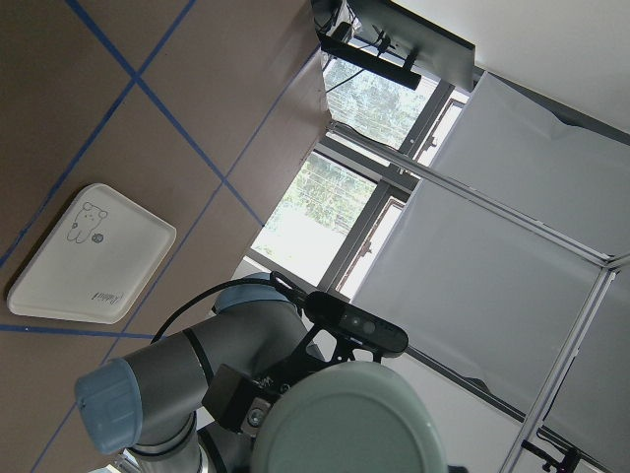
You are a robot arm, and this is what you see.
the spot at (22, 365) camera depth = 73.7 centimetres
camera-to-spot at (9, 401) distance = 75.4 centimetres
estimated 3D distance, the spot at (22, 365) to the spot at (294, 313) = 52.9 centimetres
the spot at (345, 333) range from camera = 36.0 centimetres
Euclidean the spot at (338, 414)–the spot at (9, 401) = 79.7 centimetres
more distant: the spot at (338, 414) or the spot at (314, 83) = the spot at (314, 83)
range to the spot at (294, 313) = 49.2 centimetres
